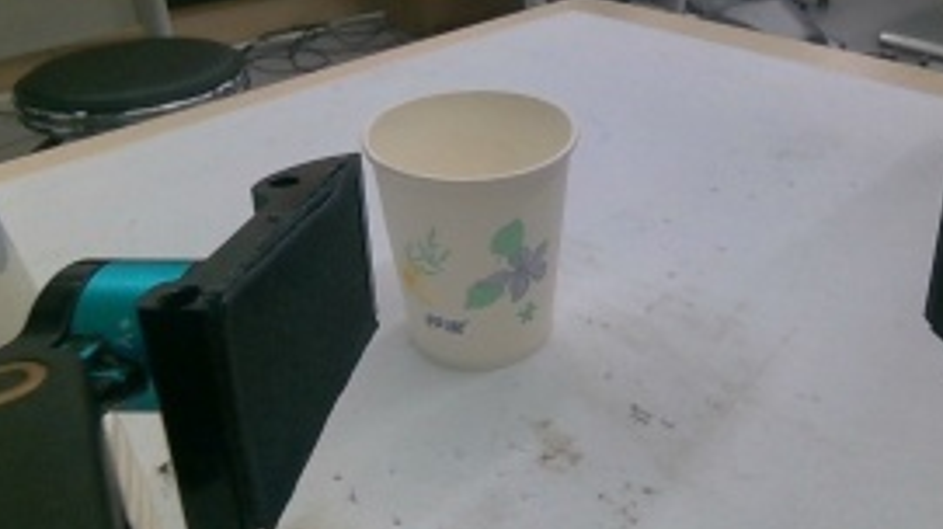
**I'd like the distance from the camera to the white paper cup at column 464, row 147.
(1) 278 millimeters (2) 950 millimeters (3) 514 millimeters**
1

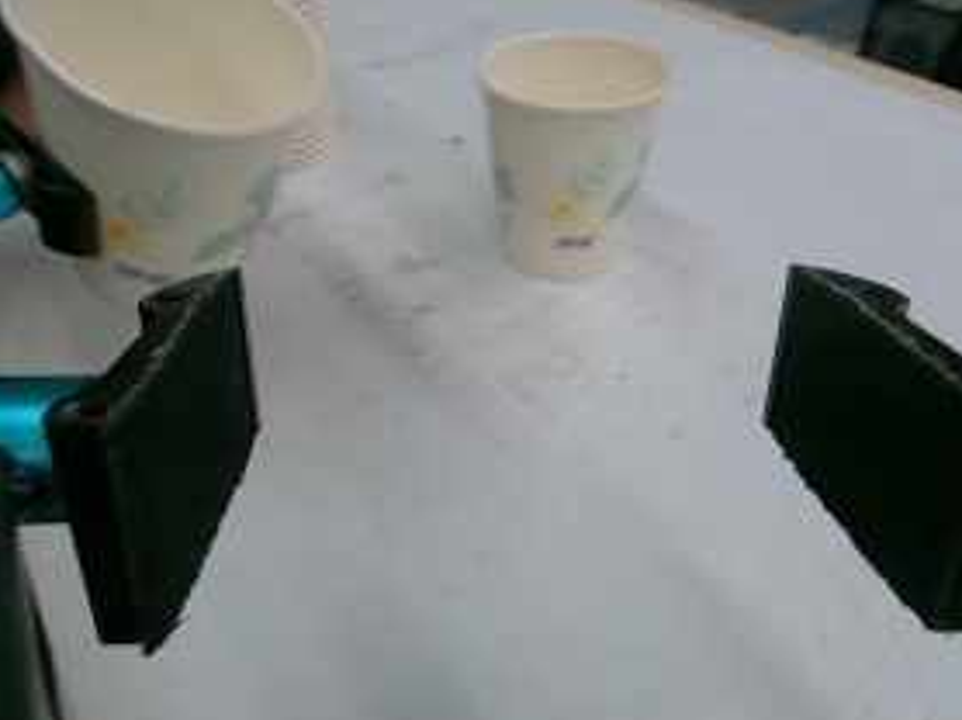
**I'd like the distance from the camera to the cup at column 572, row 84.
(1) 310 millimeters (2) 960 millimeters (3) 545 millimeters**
1

